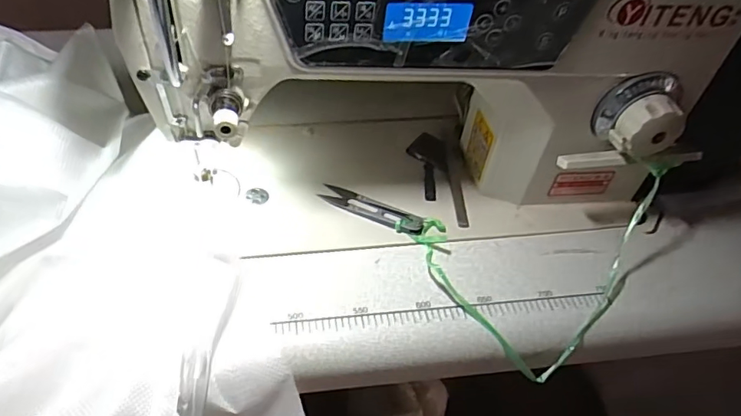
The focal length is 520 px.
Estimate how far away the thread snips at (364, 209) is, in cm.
46.1
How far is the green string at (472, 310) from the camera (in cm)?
40.8
